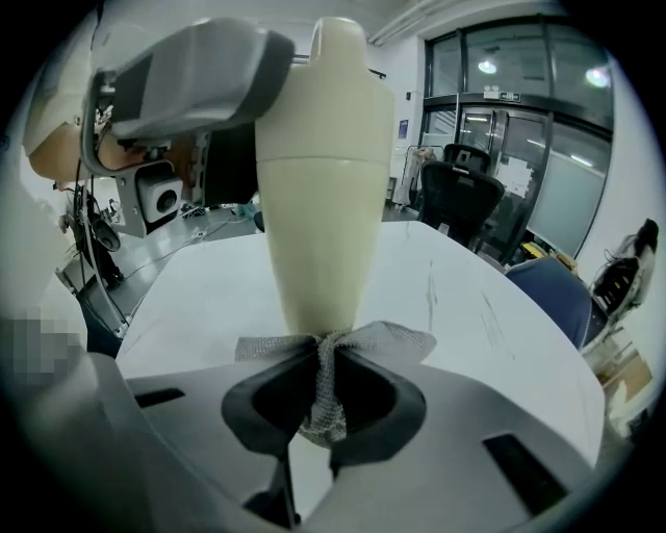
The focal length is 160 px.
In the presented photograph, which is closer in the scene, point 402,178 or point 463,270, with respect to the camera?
point 463,270

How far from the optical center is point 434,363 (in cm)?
13.3

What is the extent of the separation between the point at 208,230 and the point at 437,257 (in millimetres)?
3039

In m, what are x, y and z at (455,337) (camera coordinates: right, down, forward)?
(0.155, 0.084, 0.153)

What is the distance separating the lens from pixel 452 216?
0.811 meters

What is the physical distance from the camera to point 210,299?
0.601 ft

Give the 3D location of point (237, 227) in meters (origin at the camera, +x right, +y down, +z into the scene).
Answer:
(-1.487, -0.684, 2.300)

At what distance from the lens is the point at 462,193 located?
2.249ft

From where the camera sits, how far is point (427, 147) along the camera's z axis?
2.296 m

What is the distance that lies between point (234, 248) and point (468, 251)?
553 mm

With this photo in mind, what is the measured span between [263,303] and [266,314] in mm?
19

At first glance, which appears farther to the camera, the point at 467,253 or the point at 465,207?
the point at 465,207

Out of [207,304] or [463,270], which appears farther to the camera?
[463,270]

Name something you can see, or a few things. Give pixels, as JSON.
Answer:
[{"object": "bunched grey mesh cloth", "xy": [386, 338]}]

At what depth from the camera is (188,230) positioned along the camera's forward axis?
7.394ft

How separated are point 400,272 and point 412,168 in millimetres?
3620

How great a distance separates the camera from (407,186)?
3039 millimetres

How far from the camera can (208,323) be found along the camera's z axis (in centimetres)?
15.5
